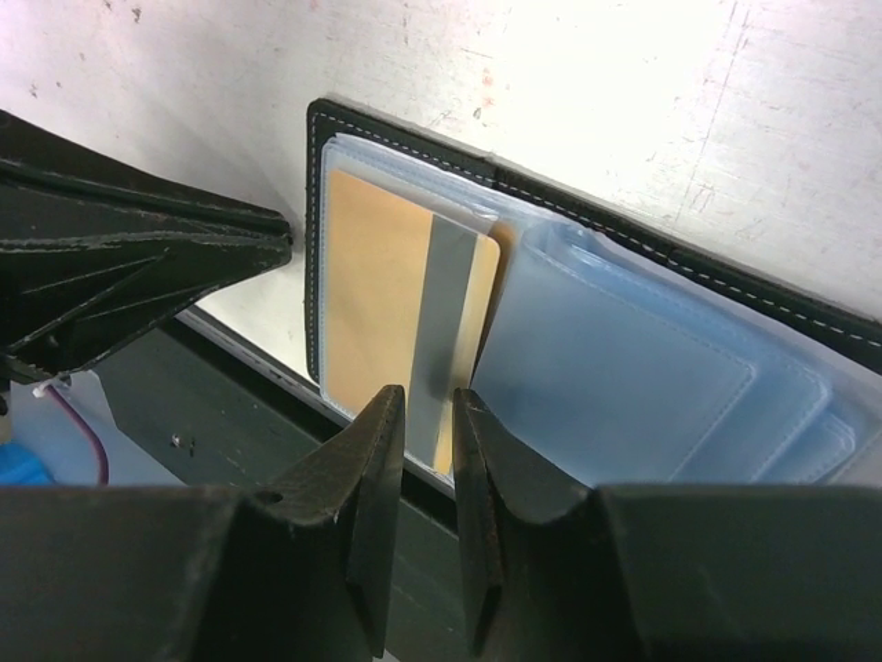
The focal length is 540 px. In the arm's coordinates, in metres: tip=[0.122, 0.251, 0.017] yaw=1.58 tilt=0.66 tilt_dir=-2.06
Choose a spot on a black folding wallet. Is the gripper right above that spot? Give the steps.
Black folding wallet: at (849, 334)
Where the gripper would land: (444, 381)
Error right in the picture ≈ 0.083 m
Error up in the picture ≈ 0.042 m
Picture right, in the arm's axes = (cos(yaw), sin(yaw)) = (cos(1.58), sin(1.58)) = (-0.009, 1.000)
Picture up, in the arm's axes = (-sin(yaw), cos(yaw)) = (-1.000, -0.009)
Move = error right × picture right + error up × picture up = 0.083 × (-0.009, 1.000) + 0.042 × (-1.000, -0.009) = (-0.043, 0.083) m
Target = tip + move = (0.122, 0.251) + (-0.043, 0.083) = (0.079, 0.334) m
Distance to move = √((-0.043)² + 0.083²) = 0.093 m
Lined up (within 0.02 m)? 0.093 ≥ 0.02, so no
